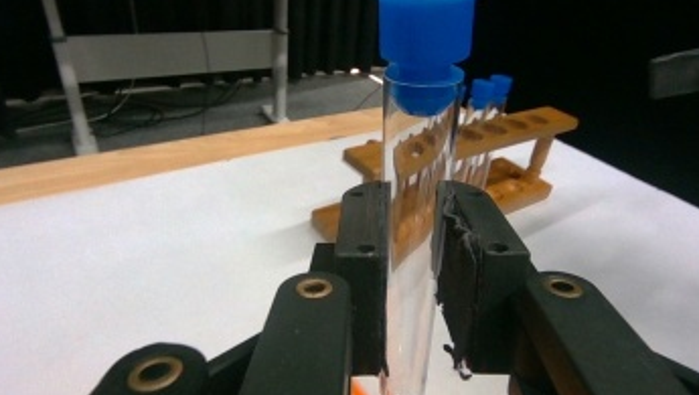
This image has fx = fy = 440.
The spot at (600, 268) lies at roughly thirty-five centimetres from the camera.
From where the picture was taken, the spot at (7, 163) is about one hundred fifty-two centimetres away.
As the crow flies, the spot at (292, 1) to the spot at (183, 270) is two hundred nineteen centimetres.
The spot at (371, 100) lies at roughly two hundred thirty-six centimetres from the camera.
Depth comparison of the spot at (503, 13) and the spot at (292, 1): the farther is the spot at (292, 1).
Of the spot at (183, 270) and the spot at (357, 73), the more remote from the camera is the spot at (357, 73).
The estimated distance from the spot at (357, 73) to the spot at (600, 268) is two hundred forty-nine centimetres.
